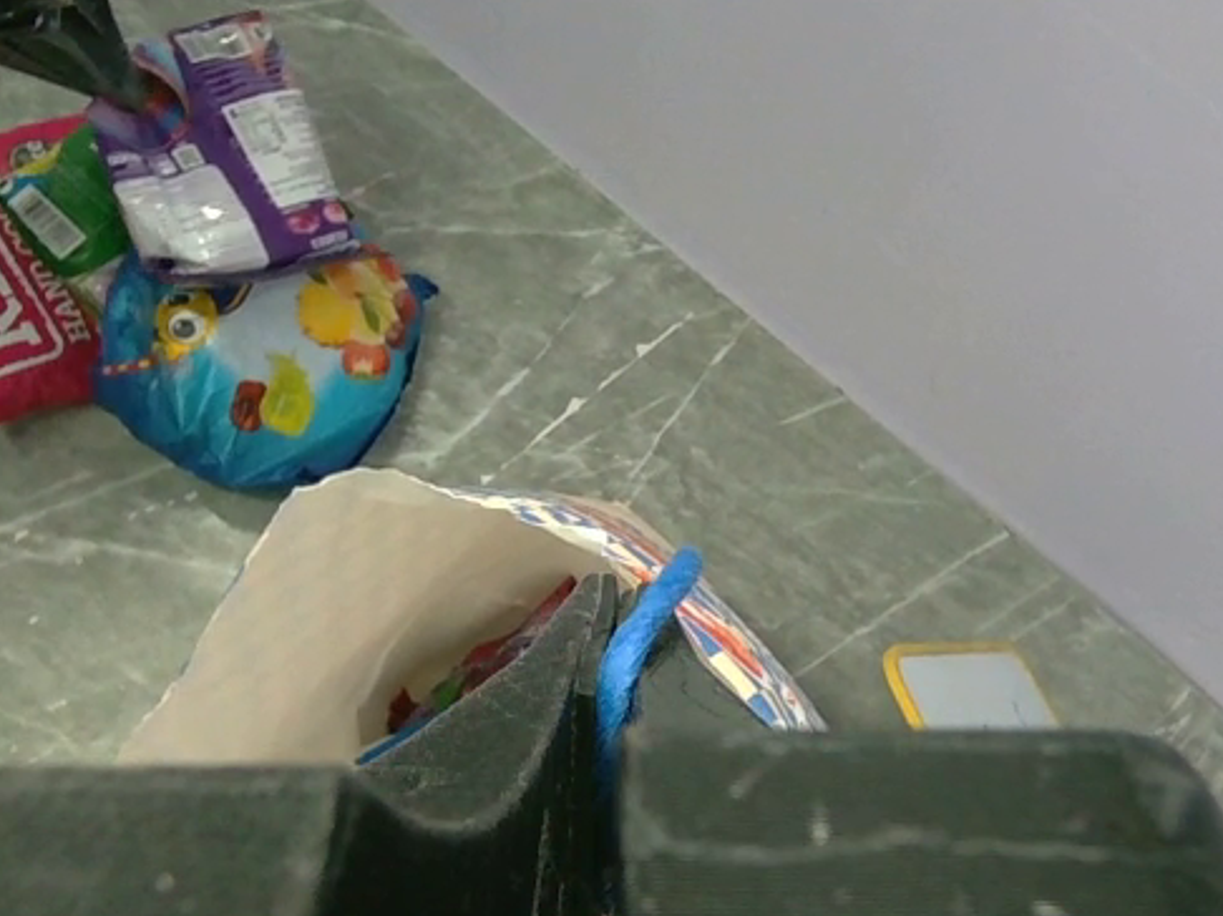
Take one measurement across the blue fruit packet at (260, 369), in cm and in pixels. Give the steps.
True size ≈ 16.7 cm
Opposite edges: (96, 375), (410, 365)
Size in pixels = √((410 - 96)² + (375 - 365)²) = 314 px
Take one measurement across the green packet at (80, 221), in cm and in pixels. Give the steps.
True size ≈ 6.4 cm
Opposite edges: (38, 156), (106, 262)
Size in pixels = √((106 - 38)² + (262 - 156)²) = 126 px
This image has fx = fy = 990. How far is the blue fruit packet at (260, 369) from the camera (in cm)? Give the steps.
Depth = focal length × true size / size in pixels = 990 × 16.7 / 314 = 52.7 cm
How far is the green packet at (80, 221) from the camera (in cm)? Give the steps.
Depth = focal length × true size / size in pixels = 990 × 6.4 / 126 = 50.3 cm
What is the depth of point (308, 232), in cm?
52.6
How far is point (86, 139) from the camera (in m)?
0.545
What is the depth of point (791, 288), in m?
0.713
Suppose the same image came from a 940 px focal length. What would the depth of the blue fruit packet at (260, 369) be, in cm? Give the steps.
Depth = focal length × true size / size in pixels = 940 × 16.7 / 314 = 50.0 cm
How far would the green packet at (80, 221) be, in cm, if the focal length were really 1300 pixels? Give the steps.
Depth = focal length × true size / size in pixels = 1300 × 6.4 / 126 = 66.0 cm
